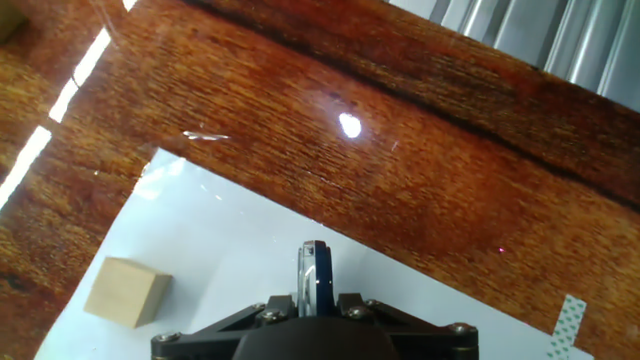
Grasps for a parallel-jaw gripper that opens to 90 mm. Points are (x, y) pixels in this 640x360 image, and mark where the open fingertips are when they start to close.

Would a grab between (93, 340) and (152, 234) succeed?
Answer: Yes

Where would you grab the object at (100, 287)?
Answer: [[93, 275], [178, 304]]

